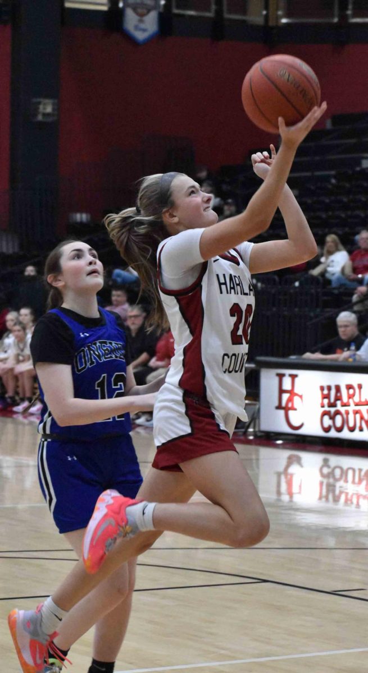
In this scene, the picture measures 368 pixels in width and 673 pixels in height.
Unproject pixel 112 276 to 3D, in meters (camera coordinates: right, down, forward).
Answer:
(-1.06, -0.90, 16.09)

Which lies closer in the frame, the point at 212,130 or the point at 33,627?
the point at 33,627

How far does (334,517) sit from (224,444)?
3914 millimetres

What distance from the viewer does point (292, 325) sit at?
13.0m

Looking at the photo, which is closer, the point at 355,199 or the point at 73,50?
the point at 355,199

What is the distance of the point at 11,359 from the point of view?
47.1 feet

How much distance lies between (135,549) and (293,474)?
18.5ft

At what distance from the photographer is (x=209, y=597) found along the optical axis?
4.80 meters

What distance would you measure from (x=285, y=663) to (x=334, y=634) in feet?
1.53

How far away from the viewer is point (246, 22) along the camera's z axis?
2195cm

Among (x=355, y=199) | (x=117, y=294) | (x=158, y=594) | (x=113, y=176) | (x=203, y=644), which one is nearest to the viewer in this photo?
(x=203, y=644)

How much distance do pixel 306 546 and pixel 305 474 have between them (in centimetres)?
279

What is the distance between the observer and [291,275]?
15.0 m

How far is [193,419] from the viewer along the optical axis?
331 centimetres

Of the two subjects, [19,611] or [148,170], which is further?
[148,170]

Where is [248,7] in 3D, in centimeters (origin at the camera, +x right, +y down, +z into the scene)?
(131, -670, 2194)

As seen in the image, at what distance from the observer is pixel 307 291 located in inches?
515

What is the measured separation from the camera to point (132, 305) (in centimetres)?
1434

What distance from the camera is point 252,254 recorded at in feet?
11.8

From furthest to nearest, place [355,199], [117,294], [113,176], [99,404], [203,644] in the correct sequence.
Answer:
[113,176], [355,199], [117,294], [203,644], [99,404]

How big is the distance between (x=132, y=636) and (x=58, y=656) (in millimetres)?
797

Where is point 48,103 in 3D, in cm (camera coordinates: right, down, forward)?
(-247, -424, 1964)

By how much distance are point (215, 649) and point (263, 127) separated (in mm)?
1911
